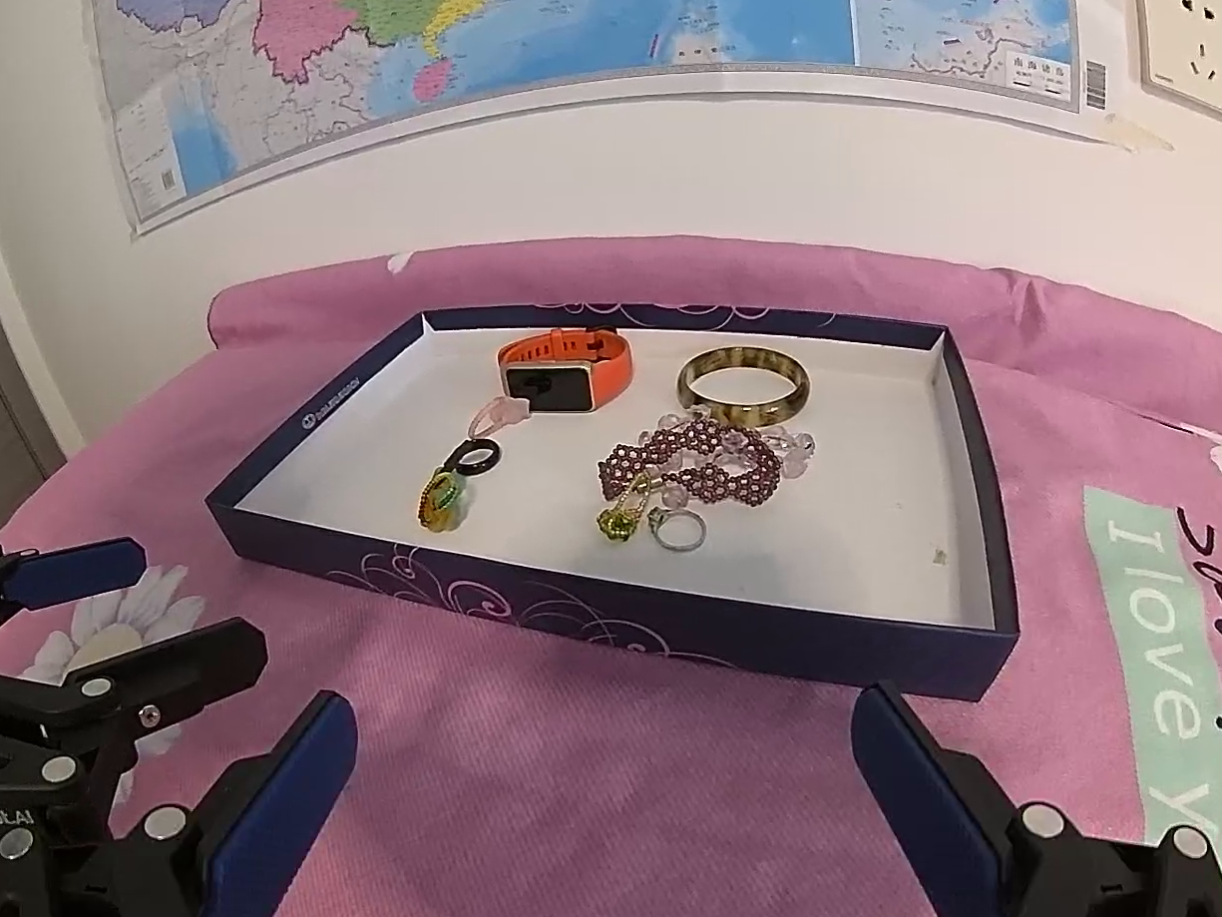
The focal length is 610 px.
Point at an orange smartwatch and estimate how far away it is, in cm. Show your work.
Pixel: (561, 367)
Edge pixels: (501, 371), (632, 368)
Size in the image = √((632 - 501)² + (371 - 368)²) = 131 px
True size ≈ 6.2 cm
Depth = focal length × true size / size in the image = 610 × 6.2 / 131 = 28.9 cm
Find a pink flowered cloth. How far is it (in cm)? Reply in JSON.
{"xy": [595, 885], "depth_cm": 12.9}
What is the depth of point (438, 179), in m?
0.389
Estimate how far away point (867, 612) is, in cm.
17.8
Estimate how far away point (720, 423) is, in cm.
23.3
